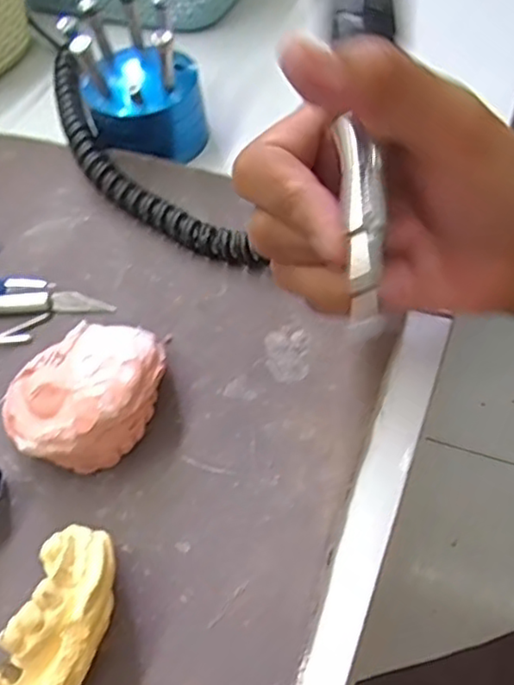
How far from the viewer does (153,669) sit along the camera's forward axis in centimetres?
21.5

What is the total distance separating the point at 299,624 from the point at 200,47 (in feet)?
1.204

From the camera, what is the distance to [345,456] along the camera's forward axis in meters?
0.249

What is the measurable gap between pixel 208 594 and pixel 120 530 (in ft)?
0.134

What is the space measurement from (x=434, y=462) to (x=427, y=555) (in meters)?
0.160

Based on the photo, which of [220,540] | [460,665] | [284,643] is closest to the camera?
[284,643]

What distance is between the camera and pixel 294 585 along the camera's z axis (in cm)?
22.4

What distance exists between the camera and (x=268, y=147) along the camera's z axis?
0.205m

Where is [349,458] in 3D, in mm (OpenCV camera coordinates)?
(36, 44, 249)

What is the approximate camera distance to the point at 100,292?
0.313 metres

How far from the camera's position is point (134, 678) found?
21.5cm

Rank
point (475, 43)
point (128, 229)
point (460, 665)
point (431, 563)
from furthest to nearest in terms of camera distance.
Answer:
point (431, 563) > point (475, 43) > point (460, 665) > point (128, 229)

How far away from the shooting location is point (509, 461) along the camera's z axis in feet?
3.459

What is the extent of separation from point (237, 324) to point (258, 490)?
7.8cm

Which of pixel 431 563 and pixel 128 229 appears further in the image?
pixel 431 563

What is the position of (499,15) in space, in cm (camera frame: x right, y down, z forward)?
(23.6, -31.5, 62.5)

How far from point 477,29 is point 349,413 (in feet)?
1.847

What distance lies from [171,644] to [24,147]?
0.272 meters

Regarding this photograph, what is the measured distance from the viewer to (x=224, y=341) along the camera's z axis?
0.288 meters

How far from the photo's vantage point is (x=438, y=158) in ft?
0.624

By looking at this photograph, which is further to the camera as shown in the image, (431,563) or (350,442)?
(431,563)

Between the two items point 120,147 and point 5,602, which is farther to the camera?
point 120,147

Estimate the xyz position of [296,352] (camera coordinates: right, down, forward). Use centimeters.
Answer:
(1.8, 0.5, 28.1)
